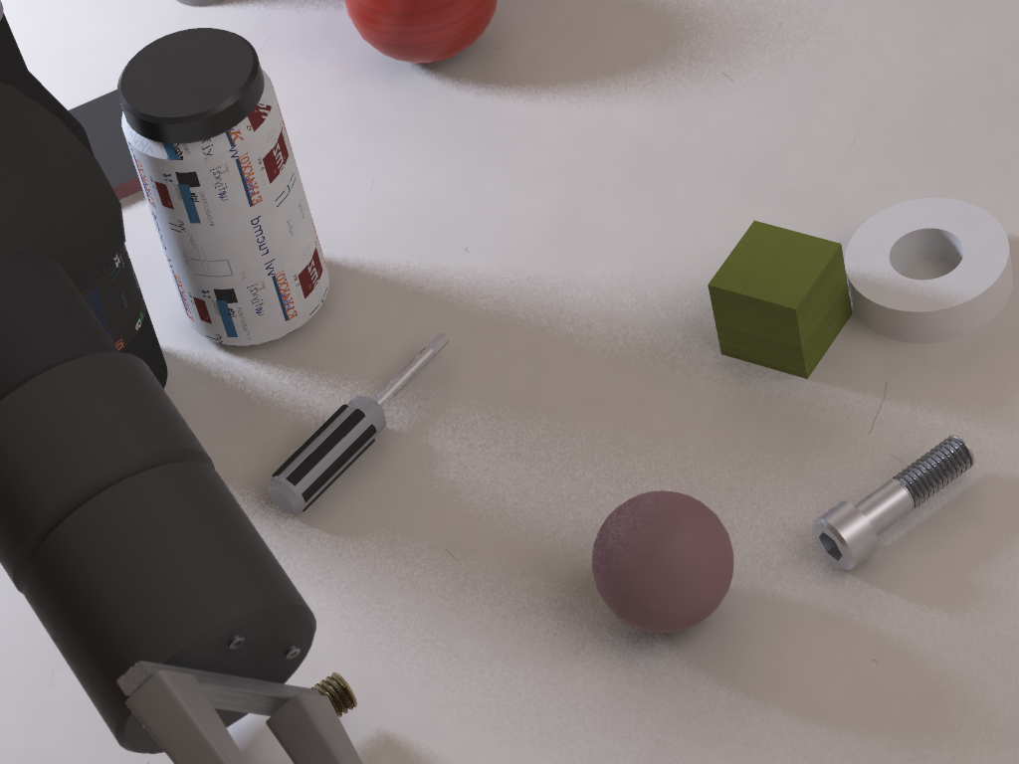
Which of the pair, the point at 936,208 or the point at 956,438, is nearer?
the point at 956,438

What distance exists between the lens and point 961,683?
4.685ft

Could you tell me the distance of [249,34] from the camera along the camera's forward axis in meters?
1.793

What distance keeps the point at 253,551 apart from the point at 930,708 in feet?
1.351

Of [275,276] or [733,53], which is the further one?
[733,53]

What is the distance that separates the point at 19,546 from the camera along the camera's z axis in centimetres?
110.2

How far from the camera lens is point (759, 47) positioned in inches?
67.61

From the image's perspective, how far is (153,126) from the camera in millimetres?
1545

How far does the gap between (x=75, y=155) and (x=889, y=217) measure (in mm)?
529

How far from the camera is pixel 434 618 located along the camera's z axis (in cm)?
150.2

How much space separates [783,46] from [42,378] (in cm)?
68.1

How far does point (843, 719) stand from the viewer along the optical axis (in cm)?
142.6

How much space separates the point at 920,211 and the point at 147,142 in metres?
0.335

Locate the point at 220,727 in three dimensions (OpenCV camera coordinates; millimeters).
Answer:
(-83, 100, 1057)

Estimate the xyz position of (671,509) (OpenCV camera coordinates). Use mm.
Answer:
(64, 50, 1444)

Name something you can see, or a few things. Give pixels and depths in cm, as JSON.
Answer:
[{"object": "bolt", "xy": [888, 503], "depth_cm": 147.6}, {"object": "ball", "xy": [663, 561], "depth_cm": 143.4}]

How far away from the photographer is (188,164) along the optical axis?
1.552 metres

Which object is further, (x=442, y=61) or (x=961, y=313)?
(x=442, y=61)
